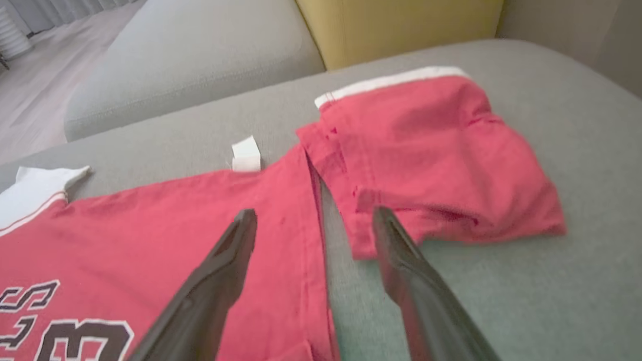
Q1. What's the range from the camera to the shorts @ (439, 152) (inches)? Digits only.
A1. 8.1

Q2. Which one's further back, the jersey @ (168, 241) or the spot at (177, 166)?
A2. spot at (177, 166)

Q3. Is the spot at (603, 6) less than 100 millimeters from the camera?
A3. no

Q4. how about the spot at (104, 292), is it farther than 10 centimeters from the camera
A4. yes

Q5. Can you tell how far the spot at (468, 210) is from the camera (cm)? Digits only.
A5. 17.6

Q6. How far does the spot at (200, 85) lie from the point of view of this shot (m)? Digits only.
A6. 0.552

